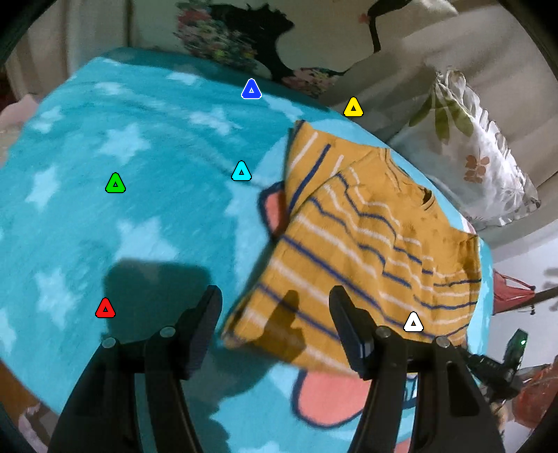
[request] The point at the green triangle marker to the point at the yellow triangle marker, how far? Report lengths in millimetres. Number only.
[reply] 392
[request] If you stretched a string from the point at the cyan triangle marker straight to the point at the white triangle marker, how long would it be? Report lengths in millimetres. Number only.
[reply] 238
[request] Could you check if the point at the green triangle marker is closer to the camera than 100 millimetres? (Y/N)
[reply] N.
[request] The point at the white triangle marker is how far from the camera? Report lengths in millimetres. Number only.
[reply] 178
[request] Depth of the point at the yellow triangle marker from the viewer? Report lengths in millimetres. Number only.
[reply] 332
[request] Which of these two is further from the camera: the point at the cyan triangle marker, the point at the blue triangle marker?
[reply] point at the blue triangle marker
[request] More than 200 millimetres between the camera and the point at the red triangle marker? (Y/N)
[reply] N.
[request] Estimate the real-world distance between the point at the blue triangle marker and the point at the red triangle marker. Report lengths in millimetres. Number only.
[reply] 305
